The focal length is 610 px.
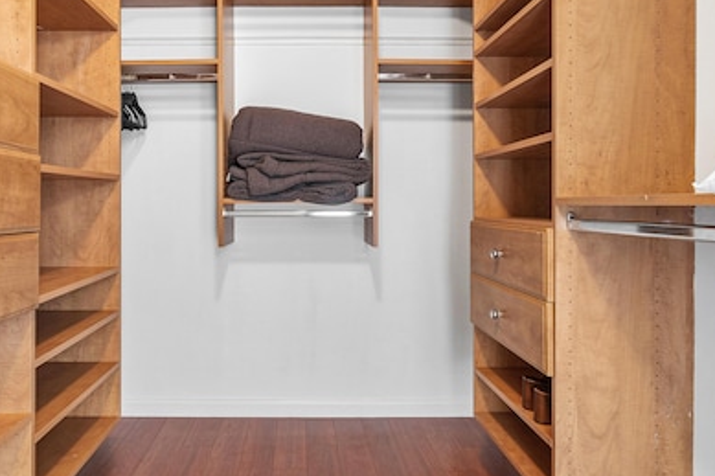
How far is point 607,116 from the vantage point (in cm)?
156

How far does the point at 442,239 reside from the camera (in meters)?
2.75

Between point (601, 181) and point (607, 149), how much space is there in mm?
76

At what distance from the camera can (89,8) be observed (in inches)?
71.7

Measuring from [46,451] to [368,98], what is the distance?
5.77 ft

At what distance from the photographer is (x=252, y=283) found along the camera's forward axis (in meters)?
2.67

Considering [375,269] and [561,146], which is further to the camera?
[375,269]

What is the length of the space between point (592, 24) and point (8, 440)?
1.70 meters

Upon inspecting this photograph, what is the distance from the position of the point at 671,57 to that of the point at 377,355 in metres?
1.65

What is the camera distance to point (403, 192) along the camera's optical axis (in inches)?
107

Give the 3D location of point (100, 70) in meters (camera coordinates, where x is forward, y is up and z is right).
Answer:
(2.06, 0.60, -0.92)

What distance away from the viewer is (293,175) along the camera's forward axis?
2291mm

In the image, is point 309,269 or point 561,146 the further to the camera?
point 309,269

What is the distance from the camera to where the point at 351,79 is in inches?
104

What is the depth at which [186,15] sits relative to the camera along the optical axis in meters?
2.55

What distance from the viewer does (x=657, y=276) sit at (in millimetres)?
1599

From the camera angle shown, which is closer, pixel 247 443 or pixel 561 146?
pixel 561 146

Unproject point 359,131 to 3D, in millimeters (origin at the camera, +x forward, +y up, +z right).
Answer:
(2413, 422, 1)

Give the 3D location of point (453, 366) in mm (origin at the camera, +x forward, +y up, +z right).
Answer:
(2787, -550, 398)

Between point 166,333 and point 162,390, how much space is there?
0.25 metres

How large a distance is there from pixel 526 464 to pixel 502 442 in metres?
0.19
